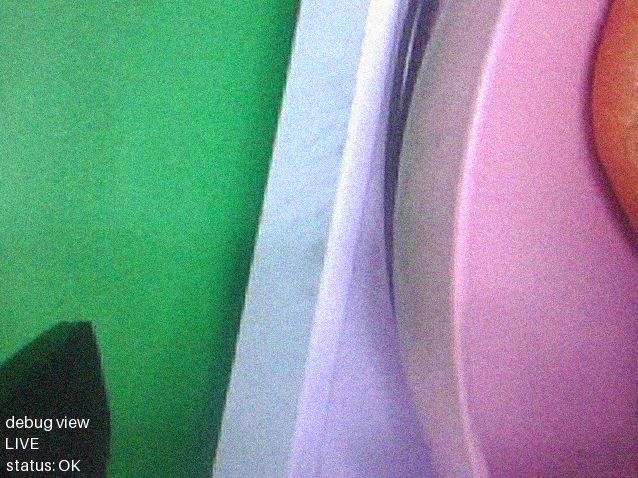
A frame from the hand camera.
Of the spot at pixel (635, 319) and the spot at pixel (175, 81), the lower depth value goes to the spot at pixel (175, 81).
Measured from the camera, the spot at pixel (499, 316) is 20 centimeters away.
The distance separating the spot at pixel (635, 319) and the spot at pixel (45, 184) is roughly 16 centimeters.
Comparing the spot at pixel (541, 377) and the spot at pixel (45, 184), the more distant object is the spot at pixel (541, 377).
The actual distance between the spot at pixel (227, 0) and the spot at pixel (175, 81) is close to 2 centimeters.
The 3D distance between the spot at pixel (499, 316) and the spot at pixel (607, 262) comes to 4 centimeters.
